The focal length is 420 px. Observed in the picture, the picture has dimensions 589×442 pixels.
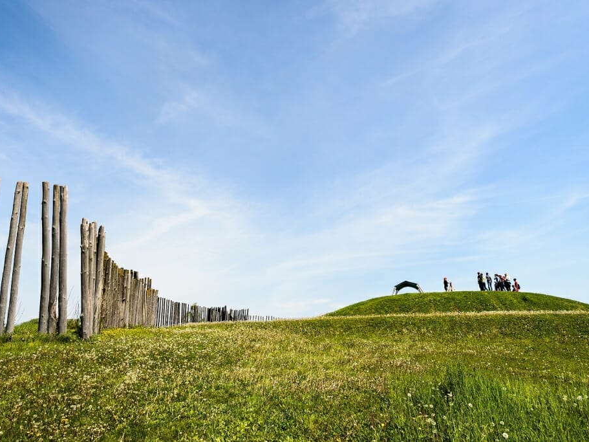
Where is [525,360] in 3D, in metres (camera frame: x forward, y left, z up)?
(16.78, -9.11, -5.51)

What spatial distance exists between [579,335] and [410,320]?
8.73m

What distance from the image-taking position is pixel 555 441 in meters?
7.35

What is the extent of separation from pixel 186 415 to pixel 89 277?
9592mm

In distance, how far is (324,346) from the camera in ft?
61.1

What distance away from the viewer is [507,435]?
711 centimetres

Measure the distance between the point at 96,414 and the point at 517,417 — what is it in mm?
8463

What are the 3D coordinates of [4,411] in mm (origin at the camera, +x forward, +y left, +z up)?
(8114, 5759, -3787)

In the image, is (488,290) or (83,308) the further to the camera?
(488,290)

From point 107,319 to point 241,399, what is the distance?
1151 centimetres

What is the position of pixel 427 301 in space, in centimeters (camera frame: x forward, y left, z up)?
(4030, -1267, -772)

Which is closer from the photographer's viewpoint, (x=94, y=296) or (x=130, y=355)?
(x=130, y=355)

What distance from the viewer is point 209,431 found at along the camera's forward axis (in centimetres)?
804

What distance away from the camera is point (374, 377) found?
12022 mm

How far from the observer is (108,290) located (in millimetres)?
18489

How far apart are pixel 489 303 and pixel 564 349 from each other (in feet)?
67.3

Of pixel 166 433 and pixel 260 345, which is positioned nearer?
pixel 166 433

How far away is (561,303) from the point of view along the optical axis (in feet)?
134

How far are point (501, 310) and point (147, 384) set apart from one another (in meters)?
34.0

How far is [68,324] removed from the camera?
18385mm

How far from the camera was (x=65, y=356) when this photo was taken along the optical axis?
12.2 m

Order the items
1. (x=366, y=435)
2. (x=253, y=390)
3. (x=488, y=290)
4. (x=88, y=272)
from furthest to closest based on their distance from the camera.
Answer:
(x=488, y=290)
(x=88, y=272)
(x=253, y=390)
(x=366, y=435)

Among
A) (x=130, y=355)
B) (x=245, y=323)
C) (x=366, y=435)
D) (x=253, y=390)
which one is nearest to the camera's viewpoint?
(x=366, y=435)
